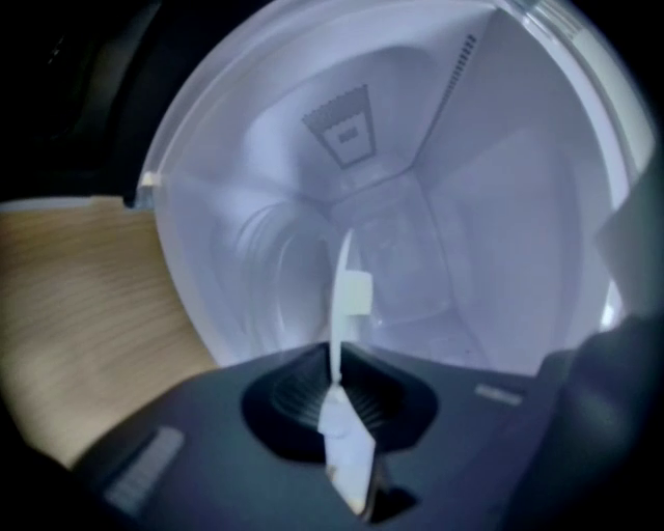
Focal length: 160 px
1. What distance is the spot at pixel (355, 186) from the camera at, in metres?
0.244 m
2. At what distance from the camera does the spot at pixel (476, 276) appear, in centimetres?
17.0 cm
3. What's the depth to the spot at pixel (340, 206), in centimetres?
26.9 cm
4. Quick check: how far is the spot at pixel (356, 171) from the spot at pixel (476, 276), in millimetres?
232 mm
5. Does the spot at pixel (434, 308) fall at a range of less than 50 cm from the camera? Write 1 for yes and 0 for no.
1
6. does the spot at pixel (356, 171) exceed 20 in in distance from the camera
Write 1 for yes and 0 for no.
0
